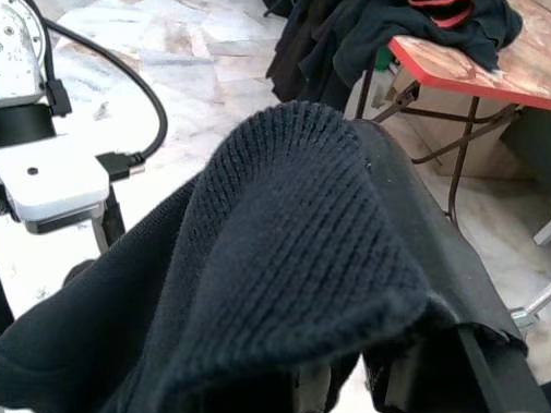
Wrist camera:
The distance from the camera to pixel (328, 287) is seven centimetres.
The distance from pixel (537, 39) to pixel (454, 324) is one hundred twenty-three centimetres.
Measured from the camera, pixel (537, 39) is one hundred five centimetres away.
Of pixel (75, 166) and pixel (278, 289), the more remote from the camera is pixel (75, 166).
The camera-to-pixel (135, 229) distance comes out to twelve centimetres.
